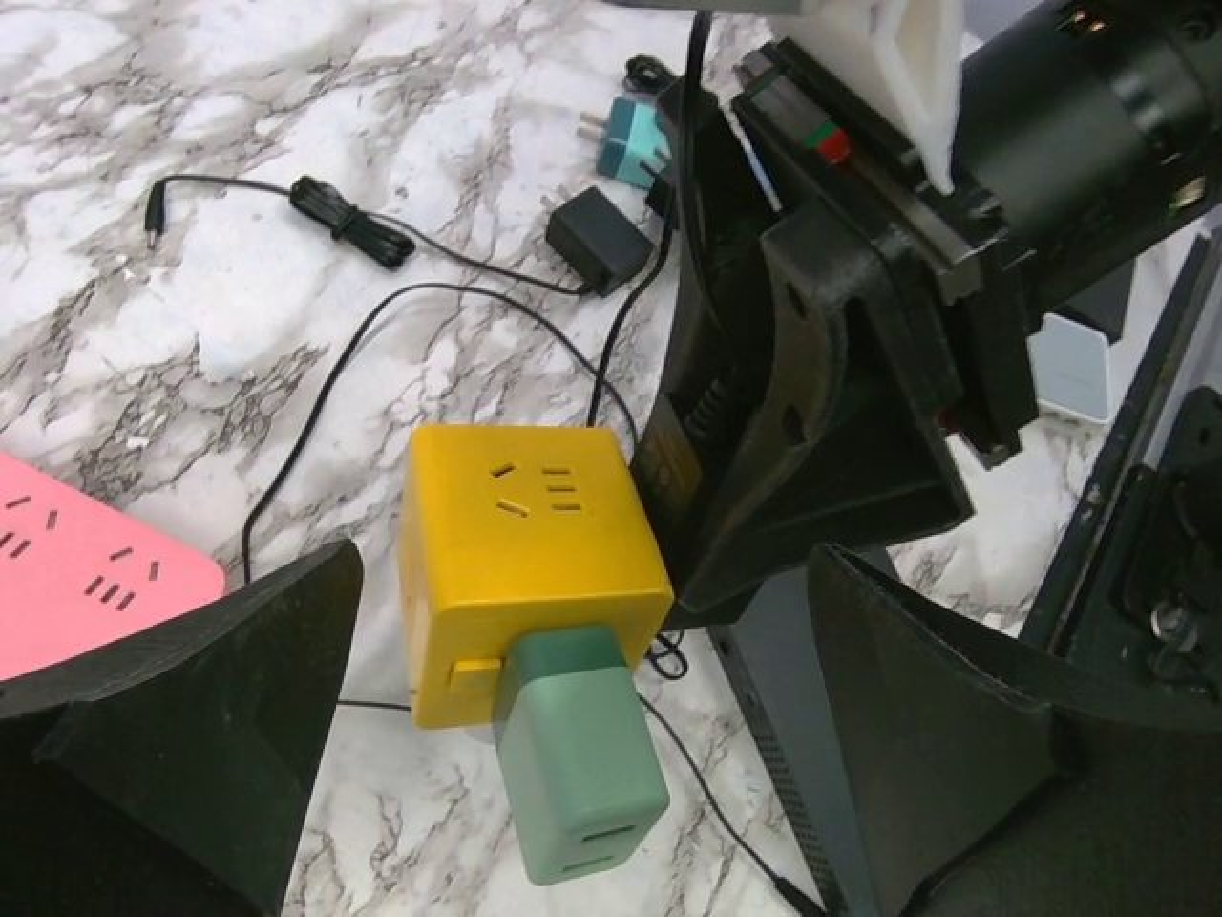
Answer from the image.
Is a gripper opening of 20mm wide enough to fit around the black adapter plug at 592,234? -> No
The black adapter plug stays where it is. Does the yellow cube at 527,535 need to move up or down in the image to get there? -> Up
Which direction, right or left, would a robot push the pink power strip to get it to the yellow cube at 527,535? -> Right
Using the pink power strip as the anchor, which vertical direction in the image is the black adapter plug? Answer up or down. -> Up
